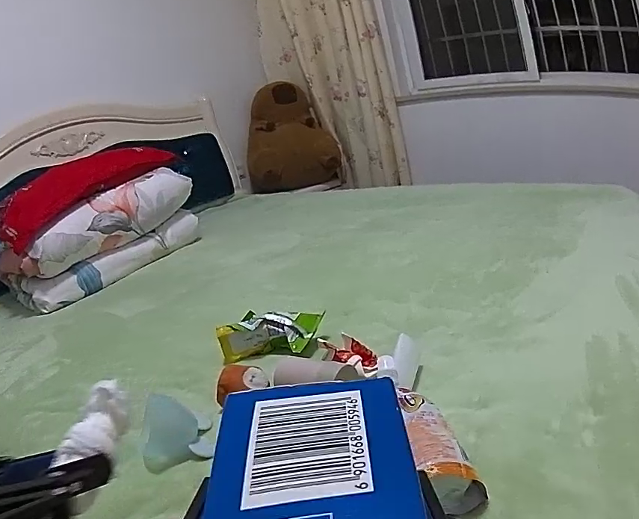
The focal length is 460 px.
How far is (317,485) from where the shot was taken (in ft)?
0.29

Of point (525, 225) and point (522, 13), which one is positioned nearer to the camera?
point (525, 225)

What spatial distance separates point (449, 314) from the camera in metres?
0.61

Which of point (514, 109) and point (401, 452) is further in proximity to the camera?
point (514, 109)

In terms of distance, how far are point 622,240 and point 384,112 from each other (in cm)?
181.0

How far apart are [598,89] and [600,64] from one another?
27.5cm

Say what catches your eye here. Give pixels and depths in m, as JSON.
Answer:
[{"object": "torn blue cardboard carton", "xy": [316, 455], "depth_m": 0.098}]

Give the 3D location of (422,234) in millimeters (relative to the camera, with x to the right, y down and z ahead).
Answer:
(241, -65, 1070)

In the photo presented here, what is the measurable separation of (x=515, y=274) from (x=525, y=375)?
325 mm

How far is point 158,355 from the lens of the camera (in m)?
0.67

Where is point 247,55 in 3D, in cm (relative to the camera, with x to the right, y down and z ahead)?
(-43.1, -131.1, 267.9)

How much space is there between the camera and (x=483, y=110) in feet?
7.36

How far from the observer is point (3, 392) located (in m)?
0.66

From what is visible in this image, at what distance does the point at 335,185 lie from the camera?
267.5 cm

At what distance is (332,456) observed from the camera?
98mm

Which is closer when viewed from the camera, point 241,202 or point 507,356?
point 507,356

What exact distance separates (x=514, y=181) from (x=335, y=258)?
1638 millimetres

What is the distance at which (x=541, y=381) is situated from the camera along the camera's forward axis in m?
0.41
